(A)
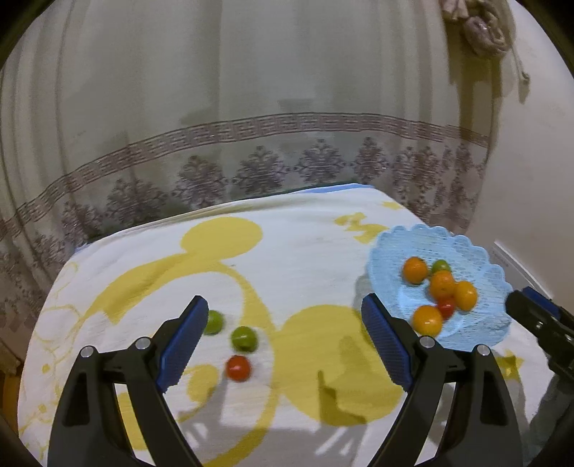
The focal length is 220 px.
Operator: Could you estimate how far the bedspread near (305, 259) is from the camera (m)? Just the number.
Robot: 0.328
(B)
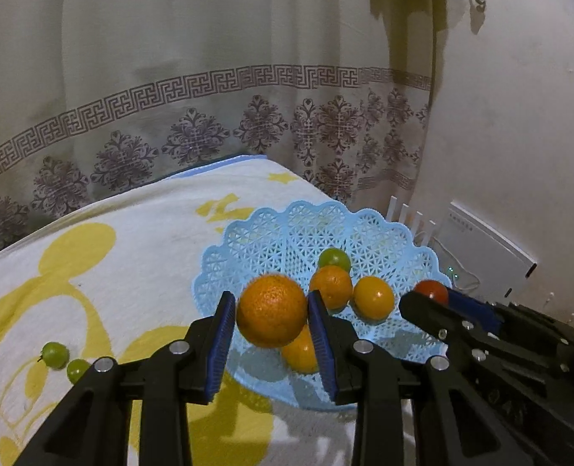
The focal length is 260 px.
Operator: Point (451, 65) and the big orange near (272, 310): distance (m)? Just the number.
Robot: 0.949
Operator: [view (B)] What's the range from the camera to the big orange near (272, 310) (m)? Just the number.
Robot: 0.106
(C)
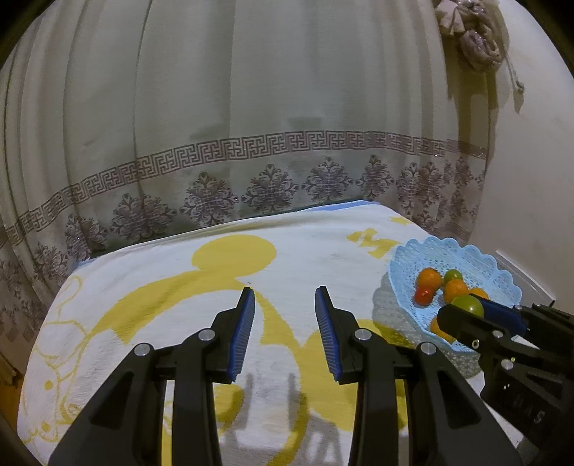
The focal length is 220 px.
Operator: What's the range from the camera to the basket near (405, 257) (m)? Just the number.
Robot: 0.280
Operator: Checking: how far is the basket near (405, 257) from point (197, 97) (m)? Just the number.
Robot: 0.479
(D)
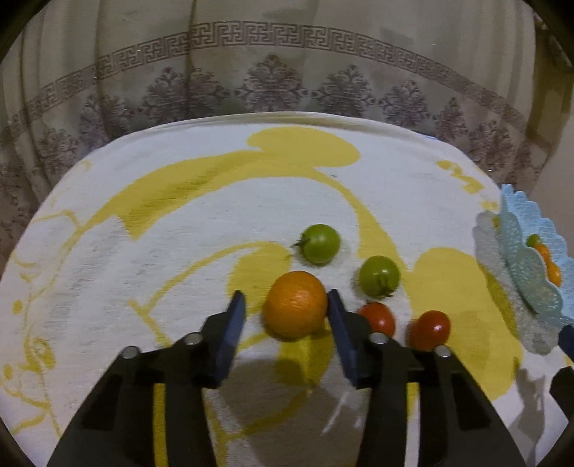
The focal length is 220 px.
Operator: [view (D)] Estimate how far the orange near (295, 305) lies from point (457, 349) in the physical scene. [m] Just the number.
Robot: 0.132
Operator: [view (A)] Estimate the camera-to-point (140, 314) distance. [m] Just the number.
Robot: 0.243
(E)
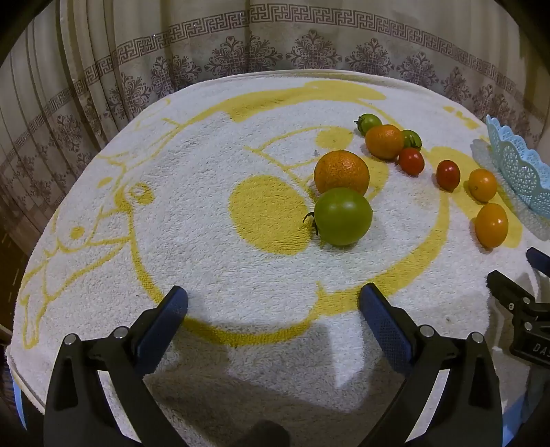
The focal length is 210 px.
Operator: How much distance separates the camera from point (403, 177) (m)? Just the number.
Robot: 0.164
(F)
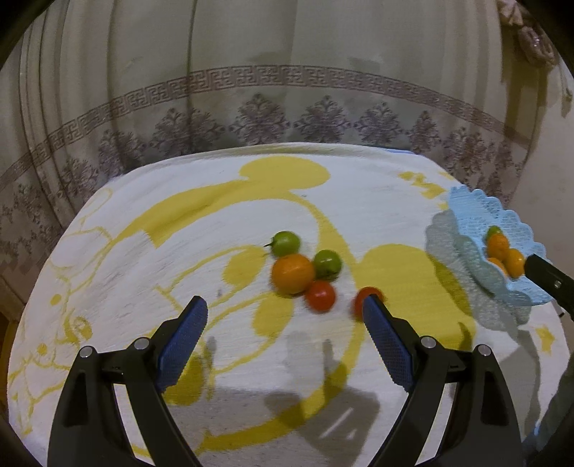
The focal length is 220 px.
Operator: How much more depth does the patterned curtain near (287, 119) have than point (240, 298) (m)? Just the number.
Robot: 0.262
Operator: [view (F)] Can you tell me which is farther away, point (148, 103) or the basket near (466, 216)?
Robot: point (148, 103)
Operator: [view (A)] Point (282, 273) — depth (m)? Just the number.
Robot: 0.310
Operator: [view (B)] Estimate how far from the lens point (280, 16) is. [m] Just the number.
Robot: 0.395
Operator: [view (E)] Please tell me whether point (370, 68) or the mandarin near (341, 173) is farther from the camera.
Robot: point (370, 68)
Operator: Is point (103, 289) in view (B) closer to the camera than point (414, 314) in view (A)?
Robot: No
